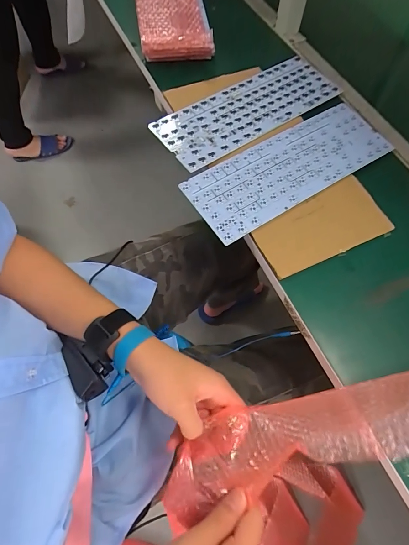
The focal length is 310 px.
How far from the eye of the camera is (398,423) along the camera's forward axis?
1.075 feet

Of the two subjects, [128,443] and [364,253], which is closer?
[128,443]

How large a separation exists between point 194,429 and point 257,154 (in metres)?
0.404

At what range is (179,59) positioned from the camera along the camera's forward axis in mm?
601

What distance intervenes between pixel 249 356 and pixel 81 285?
0.278m

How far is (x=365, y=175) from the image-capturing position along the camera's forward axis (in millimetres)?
498

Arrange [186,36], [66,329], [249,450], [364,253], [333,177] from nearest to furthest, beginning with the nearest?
[249,450], [66,329], [364,253], [333,177], [186,36]

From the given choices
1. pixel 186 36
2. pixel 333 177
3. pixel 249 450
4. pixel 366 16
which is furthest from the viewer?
pixel 366 16

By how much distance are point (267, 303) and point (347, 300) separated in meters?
0.801

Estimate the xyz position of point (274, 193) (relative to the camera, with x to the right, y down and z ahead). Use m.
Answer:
(0.105, -0.118, 0.466)

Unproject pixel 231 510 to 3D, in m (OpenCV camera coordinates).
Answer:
(0.024, 0.214, 0.280)

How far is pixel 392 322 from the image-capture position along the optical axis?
16.68 inches

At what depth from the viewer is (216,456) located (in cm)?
32.1

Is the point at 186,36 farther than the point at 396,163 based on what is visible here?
Yes

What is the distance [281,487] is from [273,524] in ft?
0.298

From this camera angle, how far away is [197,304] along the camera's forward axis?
2.046ft

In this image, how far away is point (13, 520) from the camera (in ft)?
0.818

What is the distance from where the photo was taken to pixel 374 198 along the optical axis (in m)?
0.486

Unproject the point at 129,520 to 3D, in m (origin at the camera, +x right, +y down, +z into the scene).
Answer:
(-0.095, 0.314, 0.395)

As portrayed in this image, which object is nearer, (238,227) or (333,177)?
(238,227)

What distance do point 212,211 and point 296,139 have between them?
20.3 centimetres

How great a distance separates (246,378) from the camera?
1.542 ft

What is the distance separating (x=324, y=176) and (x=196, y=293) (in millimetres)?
304
